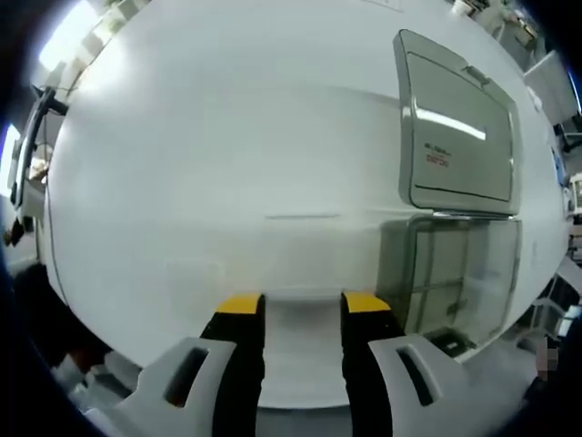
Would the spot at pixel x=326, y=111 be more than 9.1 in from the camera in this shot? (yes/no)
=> No
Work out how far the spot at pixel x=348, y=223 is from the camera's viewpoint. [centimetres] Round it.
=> 13 cm
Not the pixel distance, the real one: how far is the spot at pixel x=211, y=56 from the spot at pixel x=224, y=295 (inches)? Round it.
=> 9 in
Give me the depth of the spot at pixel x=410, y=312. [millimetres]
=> 125 mm
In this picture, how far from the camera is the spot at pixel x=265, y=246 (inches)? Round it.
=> 5 in
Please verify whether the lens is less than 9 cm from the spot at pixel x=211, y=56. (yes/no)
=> No
